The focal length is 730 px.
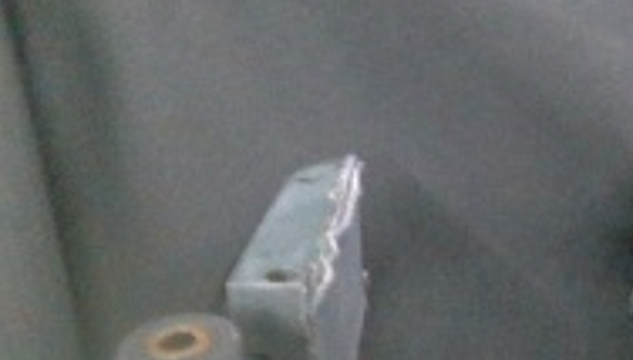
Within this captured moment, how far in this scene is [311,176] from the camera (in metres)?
0.096

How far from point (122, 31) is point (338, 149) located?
0.168 ft

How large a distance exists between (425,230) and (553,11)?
0.048m

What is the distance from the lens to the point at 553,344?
100 mm

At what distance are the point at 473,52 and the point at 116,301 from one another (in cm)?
7.3

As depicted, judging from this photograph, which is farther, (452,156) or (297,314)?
(452,156)

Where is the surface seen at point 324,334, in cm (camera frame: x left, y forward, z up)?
(-0.1, 7.4, -1.5)

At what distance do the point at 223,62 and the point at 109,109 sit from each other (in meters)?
0.022

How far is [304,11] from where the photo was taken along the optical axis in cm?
14.7

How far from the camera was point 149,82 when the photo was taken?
142mm

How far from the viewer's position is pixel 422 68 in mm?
131

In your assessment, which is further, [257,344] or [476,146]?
[476,146]

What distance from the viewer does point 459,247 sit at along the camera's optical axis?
0.113 meters

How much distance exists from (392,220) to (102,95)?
6.1cm

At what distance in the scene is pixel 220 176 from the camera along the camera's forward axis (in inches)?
5.08

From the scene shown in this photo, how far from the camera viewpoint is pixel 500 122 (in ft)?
0.397

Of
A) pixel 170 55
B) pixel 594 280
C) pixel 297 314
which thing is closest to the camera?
pixel 297 314

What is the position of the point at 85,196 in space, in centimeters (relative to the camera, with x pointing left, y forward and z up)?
(3.9, 13.5, -0.3)

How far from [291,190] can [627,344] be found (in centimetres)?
5.1

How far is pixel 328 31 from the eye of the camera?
143mm

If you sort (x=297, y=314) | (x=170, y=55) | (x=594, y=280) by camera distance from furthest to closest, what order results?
(x=170, y=55) → (x=594, y=280) → (x=297, y=314)

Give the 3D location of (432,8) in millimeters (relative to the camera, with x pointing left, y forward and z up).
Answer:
(-22, 135, 32)

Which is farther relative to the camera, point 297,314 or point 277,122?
point 277,122
